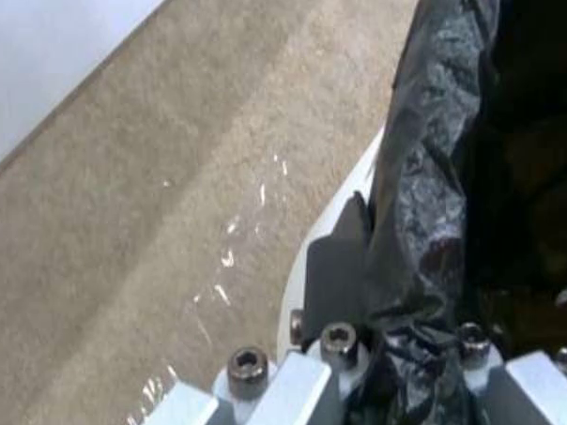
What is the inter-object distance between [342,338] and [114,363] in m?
0.375

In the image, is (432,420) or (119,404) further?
(119,404)

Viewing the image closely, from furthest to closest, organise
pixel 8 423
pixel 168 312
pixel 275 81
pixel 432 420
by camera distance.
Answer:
pixel 275 81 > pixel 168 312 > pixel 8 423 > pixel 432 420

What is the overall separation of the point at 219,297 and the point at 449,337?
39.6cm

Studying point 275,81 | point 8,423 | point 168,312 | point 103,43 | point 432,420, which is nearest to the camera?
point 432,420

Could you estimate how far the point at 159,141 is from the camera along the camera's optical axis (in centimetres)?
52.6

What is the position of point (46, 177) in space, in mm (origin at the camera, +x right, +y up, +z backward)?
(-231, 25, -482)

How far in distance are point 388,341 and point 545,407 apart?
0.030 meters

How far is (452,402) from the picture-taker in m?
0.086

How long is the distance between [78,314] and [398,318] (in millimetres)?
406

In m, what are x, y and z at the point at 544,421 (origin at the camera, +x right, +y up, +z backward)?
(0.042, -0.025, -0.070)

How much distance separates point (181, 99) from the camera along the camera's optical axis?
1.820 ft

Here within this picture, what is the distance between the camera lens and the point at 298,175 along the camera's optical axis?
55.1 cm

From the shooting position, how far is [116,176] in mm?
498

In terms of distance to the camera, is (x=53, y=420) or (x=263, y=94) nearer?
(x=53, y=420)

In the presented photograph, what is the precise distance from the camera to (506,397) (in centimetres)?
8.1

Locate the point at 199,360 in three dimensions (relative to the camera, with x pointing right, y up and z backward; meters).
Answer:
(-0.078, -0.105, -0.444)

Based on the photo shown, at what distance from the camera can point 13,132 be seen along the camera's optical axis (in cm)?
47.1

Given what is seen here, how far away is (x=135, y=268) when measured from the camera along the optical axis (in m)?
0.465

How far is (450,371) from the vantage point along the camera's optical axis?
88 mm

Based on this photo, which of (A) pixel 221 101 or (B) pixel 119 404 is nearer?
(B) pixel 119 404

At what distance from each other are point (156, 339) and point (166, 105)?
0.685ft

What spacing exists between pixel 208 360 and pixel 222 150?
18.5 cm
